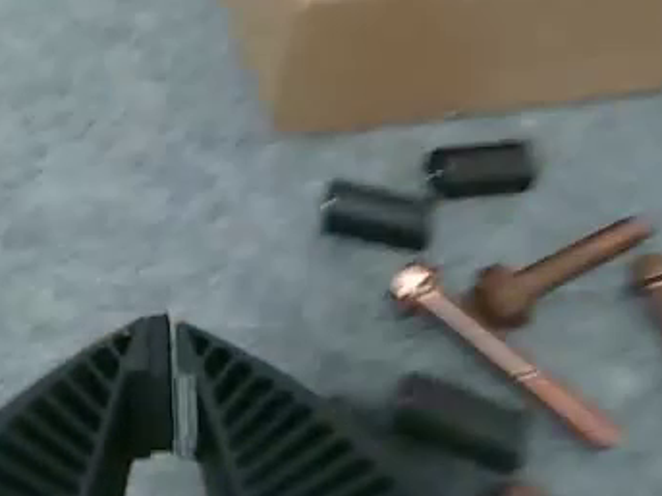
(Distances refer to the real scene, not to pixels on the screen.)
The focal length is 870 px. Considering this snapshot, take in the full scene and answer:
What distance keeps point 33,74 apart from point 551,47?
0.18 m

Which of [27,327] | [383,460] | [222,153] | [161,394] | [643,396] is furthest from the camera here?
[222,153]

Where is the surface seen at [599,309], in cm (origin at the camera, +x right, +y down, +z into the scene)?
(8.5, 1.9, 29.5)

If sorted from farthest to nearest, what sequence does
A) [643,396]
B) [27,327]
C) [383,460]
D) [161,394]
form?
[643,396], [27,327], [161,394], [383,460]

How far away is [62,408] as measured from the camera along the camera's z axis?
0.11m

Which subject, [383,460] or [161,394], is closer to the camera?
[383,460]

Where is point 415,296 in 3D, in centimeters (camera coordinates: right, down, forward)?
(2.5, 1.4, 27.0)

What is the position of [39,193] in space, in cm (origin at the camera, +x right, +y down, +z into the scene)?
(-9.6, -1.8, 27.9)

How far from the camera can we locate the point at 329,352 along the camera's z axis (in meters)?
0.27

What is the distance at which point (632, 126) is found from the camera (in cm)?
34.8

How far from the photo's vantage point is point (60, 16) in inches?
12.91

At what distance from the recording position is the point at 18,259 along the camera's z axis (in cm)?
26.3

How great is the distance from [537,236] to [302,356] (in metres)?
0.10

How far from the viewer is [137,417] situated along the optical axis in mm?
118

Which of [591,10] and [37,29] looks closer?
[591,10]

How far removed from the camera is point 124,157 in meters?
0.29

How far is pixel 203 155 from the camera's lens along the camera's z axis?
30.2 centimetres

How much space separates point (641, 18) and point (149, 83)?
174mm

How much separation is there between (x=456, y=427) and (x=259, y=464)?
154mm

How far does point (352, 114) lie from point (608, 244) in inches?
3.76

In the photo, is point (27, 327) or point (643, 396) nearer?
point (27, 327)

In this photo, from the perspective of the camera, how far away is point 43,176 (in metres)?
0.28

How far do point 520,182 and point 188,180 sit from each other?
0.375 feet
